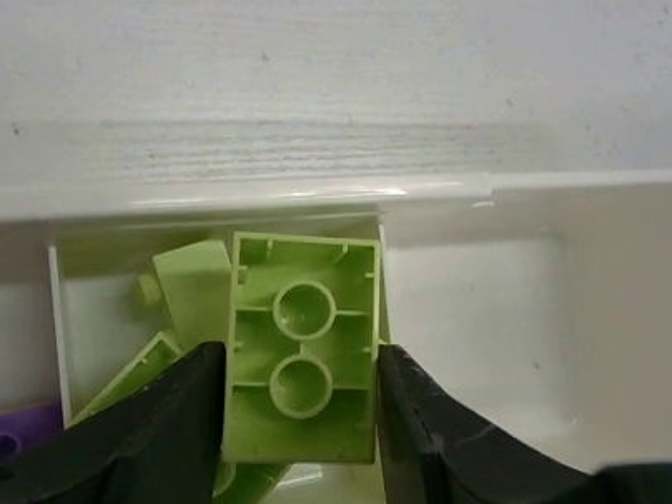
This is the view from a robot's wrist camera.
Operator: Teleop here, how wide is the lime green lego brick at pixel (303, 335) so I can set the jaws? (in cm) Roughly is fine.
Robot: About 3 cm across.
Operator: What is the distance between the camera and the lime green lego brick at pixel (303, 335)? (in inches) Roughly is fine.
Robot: About 5 in from the camera.
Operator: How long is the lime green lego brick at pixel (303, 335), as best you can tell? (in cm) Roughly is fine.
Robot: It comes to about 5 cm.
